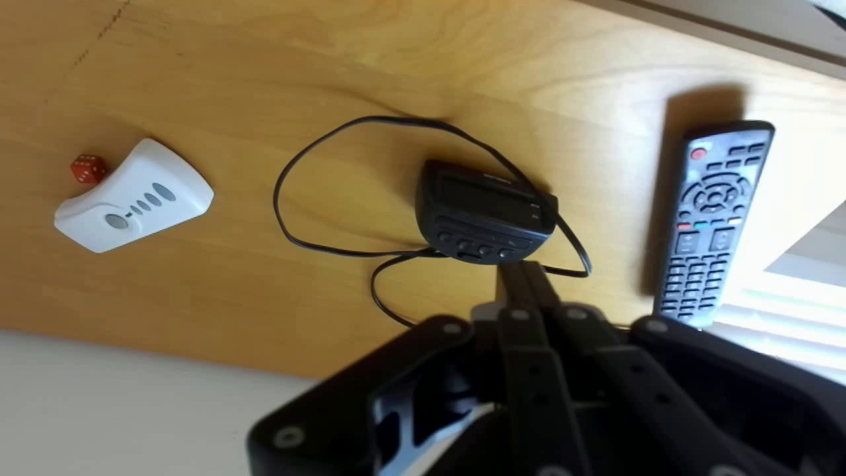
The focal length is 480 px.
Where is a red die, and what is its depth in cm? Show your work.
Location: (88, 168)
Edges: (76, 181), (100, 157)
Apparent size = √((100 - 76)² + (181 - 157)²) = 34 px
True size ≈ 2.6 cm
Depth = focal length · true size / apparent size = 480 · 2.6 / 34 = 36.7 cm
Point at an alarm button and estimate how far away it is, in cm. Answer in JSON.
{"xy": [484, 250], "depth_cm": 33.9}
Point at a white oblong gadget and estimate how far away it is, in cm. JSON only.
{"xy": [136, 198], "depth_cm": 33.3}
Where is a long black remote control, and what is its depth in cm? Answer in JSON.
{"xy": [713, 219], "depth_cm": 32.7}
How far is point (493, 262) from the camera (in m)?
0.347
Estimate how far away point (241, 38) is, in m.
0.281
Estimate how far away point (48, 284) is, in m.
0.473
